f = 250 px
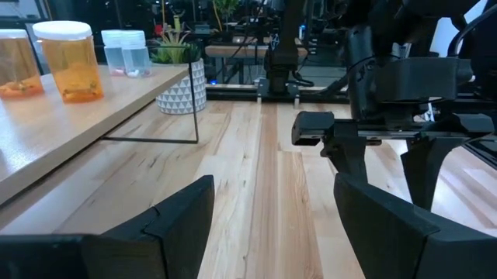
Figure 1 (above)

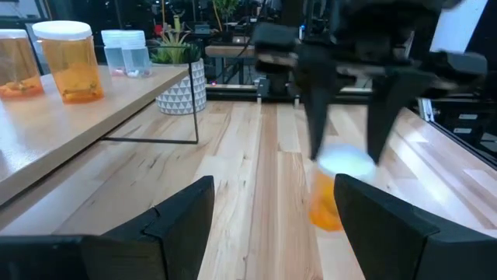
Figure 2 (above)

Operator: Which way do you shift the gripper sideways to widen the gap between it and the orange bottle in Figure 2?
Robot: left
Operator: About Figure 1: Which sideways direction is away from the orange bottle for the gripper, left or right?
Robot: right
